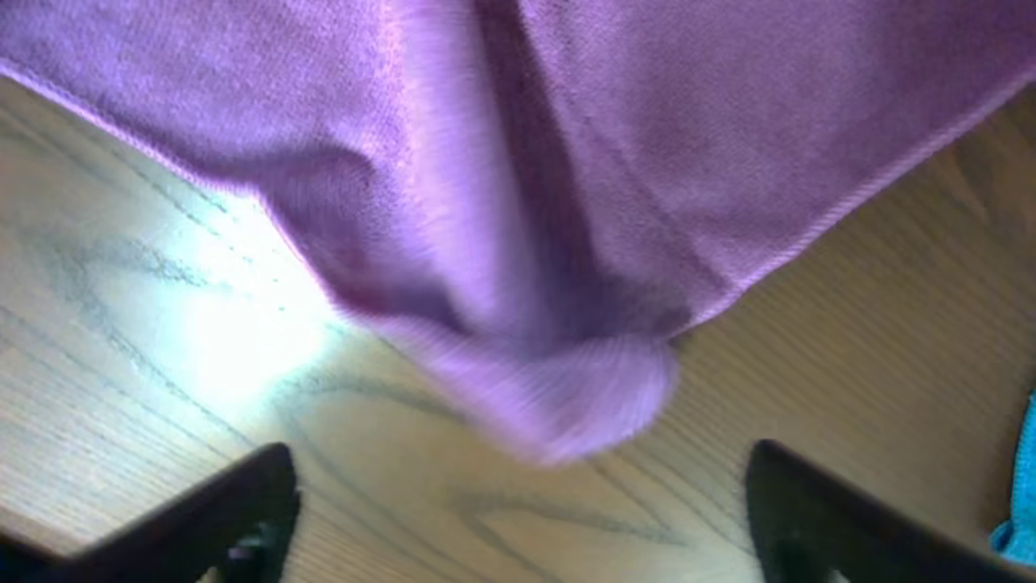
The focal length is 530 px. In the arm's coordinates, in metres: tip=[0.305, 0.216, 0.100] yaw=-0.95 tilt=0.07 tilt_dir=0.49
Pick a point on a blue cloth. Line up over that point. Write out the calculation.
Blue cloth: at (1012, 540)
Going straight down, the gripper lands at: (512, 279)
Offset right in the picture ≈ 0.227 m
Offset up in the picture ≈ -0.123 m
Picture right, in the arm's axes = (cos(yaw), sin(yaw)) = (cos(-0.95), sin(-0.95)) = (0.582, -0.813)
Picture up, in the arm's axes = (-sin(yaw), cos(yaw)) = (0.813, 0.582)
Move = offset right × picture right + offset up × picture up = 0.227 × (0.582, -0.813) + (-0.123) × (0.813, 0.582) = (0.032, -0.256) m
Target = tip + move = (0.305, 0.216) + (0.032, -0.256) = (0.337, -0.040) m
Length of the move = √(0.032² + (-0.256)²) = 0.258 m
Lined up before moving (within 0.02 m)? 0.258 ≥ 0.02, so no
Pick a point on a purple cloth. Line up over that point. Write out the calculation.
Purple cloth: at (538, 169)
Going straight down, the gripper lands at: (512, 279)
Offset right in the picture ≈ 0.008 m
Offset up in the picture ≈ 0.041 m
Picture right, in the arm's axes = (cos(yaw), sin(yaw)) = (cos(-0.95), sin(-0.95)) = (0.582, -0.813)
Picture up, in the arm's axes = (-sin(yaw), cos(yaw)) = (0.813, 0.582)
Move = offset right × picture right + offset up × picture up = 0.008 × (0.582, -0.813) + 0.041 × (0.813, 0.582) = (0.038, 0.017) m
Target = tip + move = (0.305, 0.216) + (0.038, 0.017) = (0.343, 0.233) m
Length of the move = √(0.038² + 0.017²) = 0.042 m
Lined up before moving (within 0.02 m)? 0.042 ≥ 0.02, so no
